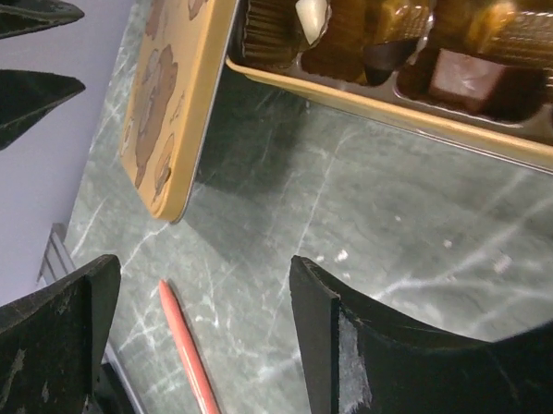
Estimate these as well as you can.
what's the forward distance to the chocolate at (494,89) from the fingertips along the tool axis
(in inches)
0.9
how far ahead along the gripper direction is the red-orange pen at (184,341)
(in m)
0.031
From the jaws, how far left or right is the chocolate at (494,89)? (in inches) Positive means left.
-3.4
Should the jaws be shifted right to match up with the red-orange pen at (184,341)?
No.
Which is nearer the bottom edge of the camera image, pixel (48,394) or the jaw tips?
Pixel (48,394).
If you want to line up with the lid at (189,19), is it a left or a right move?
left
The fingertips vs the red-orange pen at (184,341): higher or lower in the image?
Higher.
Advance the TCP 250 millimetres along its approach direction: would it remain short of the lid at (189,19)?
No.
